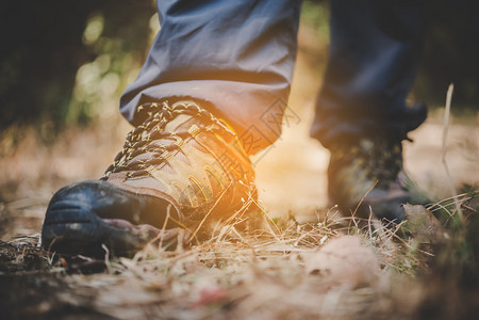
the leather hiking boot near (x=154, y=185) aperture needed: 4.7 in
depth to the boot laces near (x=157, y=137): 16.7 in
